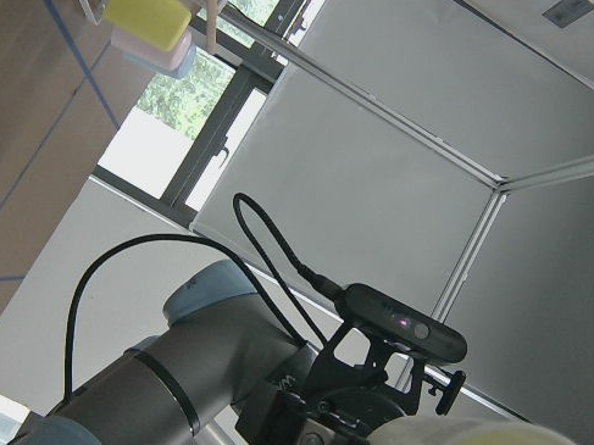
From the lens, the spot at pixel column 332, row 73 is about 5 ft away.
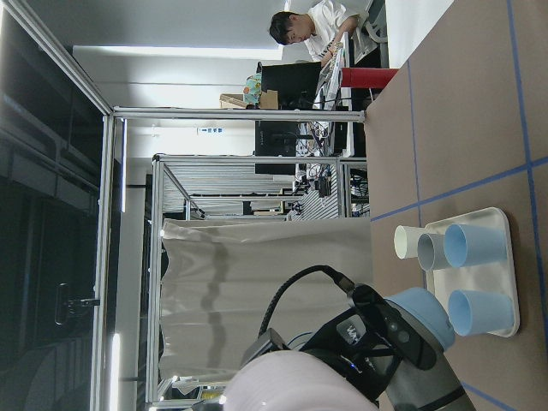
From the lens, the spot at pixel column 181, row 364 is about 6 ft away.
